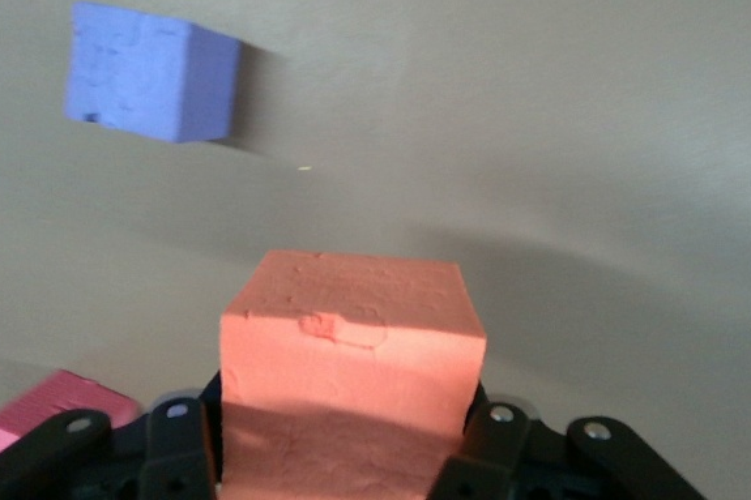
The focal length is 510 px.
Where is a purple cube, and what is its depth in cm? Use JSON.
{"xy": [150, 71], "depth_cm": 24.2}
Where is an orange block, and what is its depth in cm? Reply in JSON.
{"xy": [348, 363], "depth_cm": 12.0}
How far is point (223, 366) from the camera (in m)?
0.119
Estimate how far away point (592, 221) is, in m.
0.280
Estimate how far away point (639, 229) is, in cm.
27.7
